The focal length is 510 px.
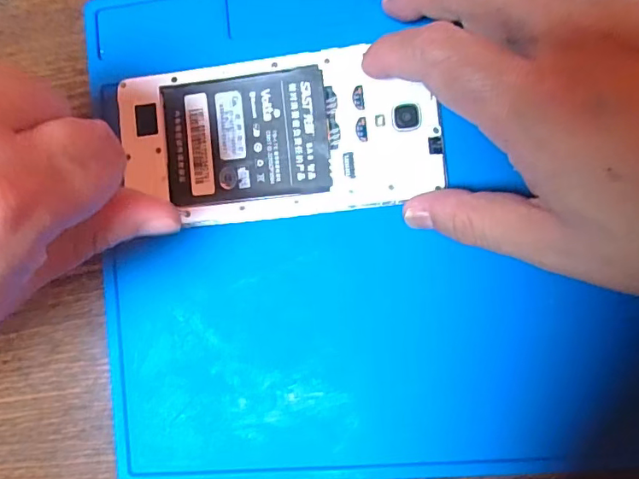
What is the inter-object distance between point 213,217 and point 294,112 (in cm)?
5.9

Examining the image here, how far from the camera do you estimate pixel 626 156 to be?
14.7cm

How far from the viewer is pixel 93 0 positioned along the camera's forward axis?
0.786 ft

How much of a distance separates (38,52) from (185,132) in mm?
89

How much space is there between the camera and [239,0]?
0.764 feet

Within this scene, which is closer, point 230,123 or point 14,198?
point 14,198

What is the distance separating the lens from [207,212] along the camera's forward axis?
225 mm

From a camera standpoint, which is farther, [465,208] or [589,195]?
[465,208]

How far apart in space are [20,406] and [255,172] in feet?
0.524

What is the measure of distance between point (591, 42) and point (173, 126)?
165 millimetres

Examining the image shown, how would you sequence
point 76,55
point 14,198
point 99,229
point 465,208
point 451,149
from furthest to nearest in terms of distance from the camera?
point 76,55 → point 451,149 → point 465,208 → point 99,229 → point 14,198

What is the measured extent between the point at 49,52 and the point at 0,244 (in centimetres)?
17.6

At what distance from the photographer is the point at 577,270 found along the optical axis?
0.564ft

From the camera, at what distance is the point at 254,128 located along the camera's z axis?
8.93 inches

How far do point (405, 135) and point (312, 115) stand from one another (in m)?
0.041

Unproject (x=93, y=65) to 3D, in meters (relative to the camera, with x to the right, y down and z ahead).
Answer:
(-0.108, -0.083, 0.239)

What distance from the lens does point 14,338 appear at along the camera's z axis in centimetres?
24.0

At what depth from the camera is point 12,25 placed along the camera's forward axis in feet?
0.810

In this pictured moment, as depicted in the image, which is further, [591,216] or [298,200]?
[298,200]

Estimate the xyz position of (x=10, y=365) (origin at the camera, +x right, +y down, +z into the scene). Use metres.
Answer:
(-0.149, 0.060, 0.240)

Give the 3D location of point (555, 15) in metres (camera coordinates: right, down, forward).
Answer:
(0.075, -0.071, 0.165)

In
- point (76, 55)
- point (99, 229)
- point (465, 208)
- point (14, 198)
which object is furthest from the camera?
point (76, 55)

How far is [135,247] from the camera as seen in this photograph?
9.23 inches
